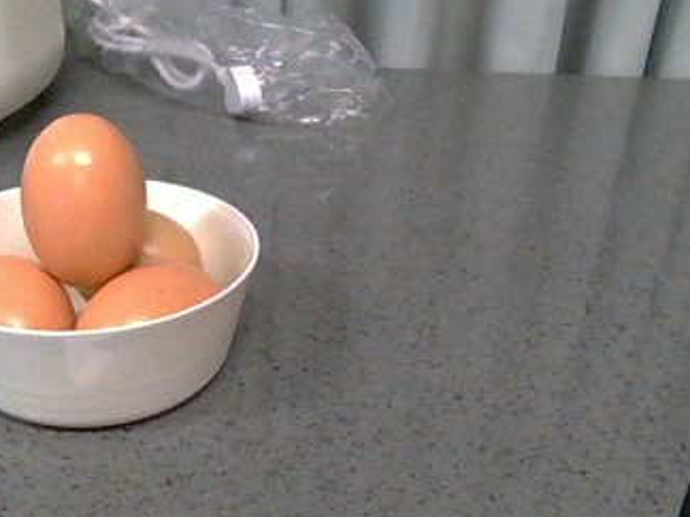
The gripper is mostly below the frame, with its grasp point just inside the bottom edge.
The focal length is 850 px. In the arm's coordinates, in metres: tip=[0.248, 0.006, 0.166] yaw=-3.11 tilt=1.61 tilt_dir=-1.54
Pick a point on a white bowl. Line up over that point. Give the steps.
White bowl: at (113, 375)
Spot straight below the gripper: below the image
Error right in the image ≈ -0.051 m
Error up in the image ≈ 0.144 m
Image right, in the arm's axes = (cos(yaw), sin(yaw)) = (cos(-3.11), sin(-3.11)) = (-1.000, -0.032)
Image up, in the arm's axes = (-sin(yaw), cos(yaw)) = (0.032, -1.000)
Move = error right × image right + error up × image up = -0.051 × (-1.000, -0.032) + 0.144 × (0.032, -1.000) = (0.056, -0.142) m
Goal = tip + move = (0.248, 0.006) + (0.056, -0.142) = (0.304, -0.136) m
Distance to move = √(0.056² + (-0.142)²) = 0.153 m
Lined up already (within 0.02 m)? 0.153 ≥ 0.02, so no
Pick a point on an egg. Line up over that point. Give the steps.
Egg: at (81, 190)
Spot straight below the gripper: below the image
Error right in the image ≈ -0.063 m
Error up in the image ≈ 0.184 m
Image right, in the arm's axes = (cos(yaw), sin(yaw)) = (cos(-3.11), sin(-3.11)) = (-1.000, -0.032)
Image up, in the arm's axes = (-sin(yaw), cos(yaw)) = (0.032, -1.000)
Move = error right × image right + error up × image up = -0.063 × (-1.000, -0.032) + 0.184 × (0.032, -1.000) = (0.069, -0.182) m
Goal = tip + move = (0.248, 0.006) + (0.069, -0.182) = (0.317, -0.176) m
Distance to move = √(0.069² + (-0.182)²) = 0.195 m
Lined up already (within 0.02 m)? 0.195 ≥ 0.02, so no
